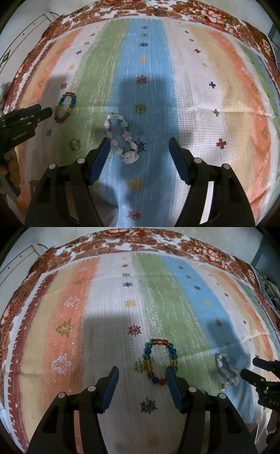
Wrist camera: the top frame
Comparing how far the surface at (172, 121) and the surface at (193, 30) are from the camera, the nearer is the surface at (172, 121).
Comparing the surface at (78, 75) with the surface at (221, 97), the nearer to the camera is the surface at (221, 97).
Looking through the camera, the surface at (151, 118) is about 164 mm away.
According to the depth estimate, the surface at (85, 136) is 159 mm from the camera.
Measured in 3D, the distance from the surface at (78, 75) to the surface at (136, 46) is 157 mm.
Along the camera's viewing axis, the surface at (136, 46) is 230 mm out.
